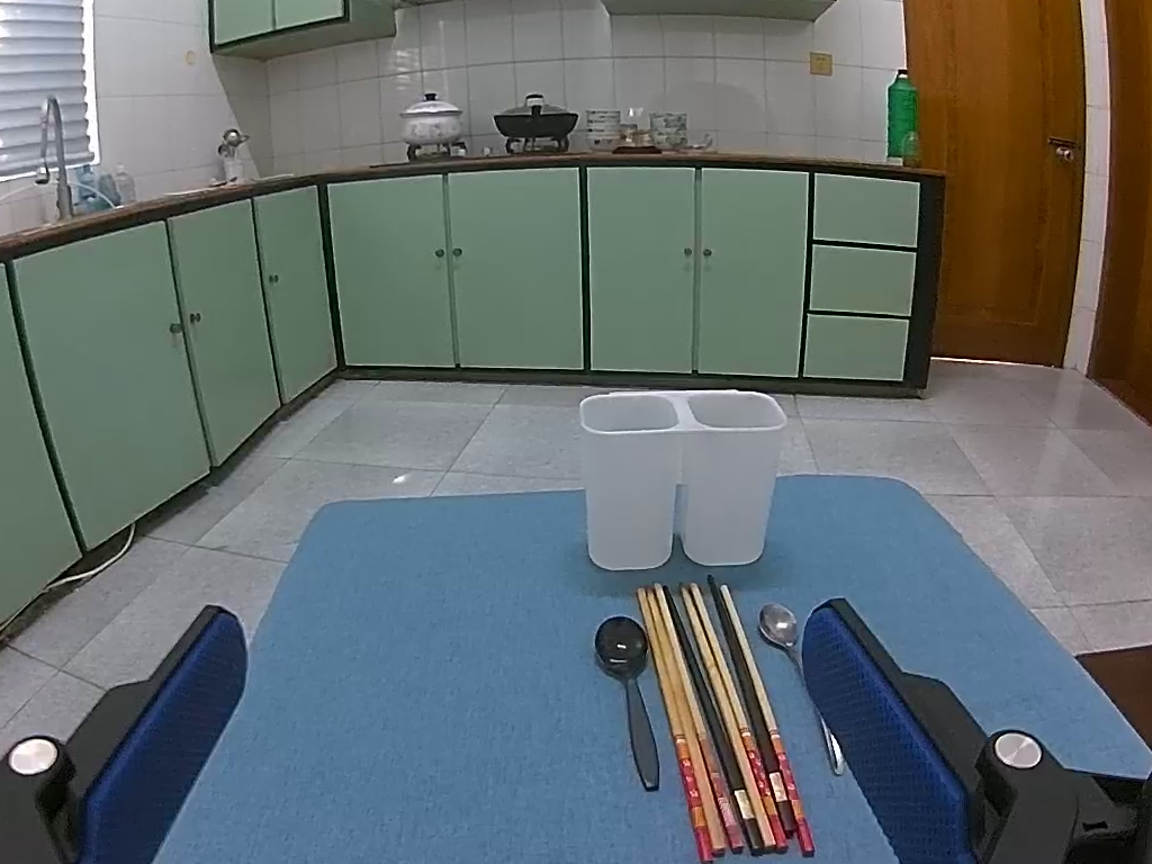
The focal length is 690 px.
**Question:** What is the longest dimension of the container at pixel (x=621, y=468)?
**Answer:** It's 136 mm long.

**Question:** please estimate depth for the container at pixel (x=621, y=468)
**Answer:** The depth is 484 mm.

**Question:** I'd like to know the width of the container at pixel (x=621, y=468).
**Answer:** About 69 mm across.

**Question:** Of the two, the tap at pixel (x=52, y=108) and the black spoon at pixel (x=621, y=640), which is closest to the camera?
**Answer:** It's the black spoon.

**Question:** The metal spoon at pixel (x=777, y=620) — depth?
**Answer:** That's 440 mm.

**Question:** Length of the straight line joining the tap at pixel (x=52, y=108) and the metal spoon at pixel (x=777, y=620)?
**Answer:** It's about 2029 mm.

